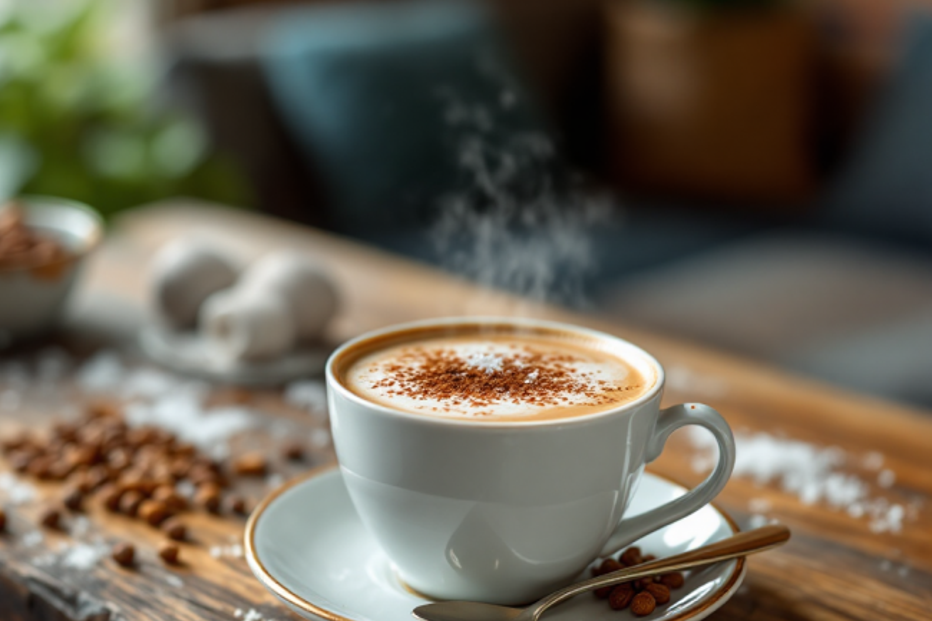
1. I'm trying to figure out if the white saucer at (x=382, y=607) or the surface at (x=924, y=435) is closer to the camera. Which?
white saucer at (x=382, y=607)
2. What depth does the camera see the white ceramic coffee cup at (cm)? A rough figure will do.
53
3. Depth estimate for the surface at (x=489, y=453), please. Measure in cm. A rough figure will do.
53
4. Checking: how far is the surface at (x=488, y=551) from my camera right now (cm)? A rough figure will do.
54
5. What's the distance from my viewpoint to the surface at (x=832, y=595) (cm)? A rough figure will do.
59
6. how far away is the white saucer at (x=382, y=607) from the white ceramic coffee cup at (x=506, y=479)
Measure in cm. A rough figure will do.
6
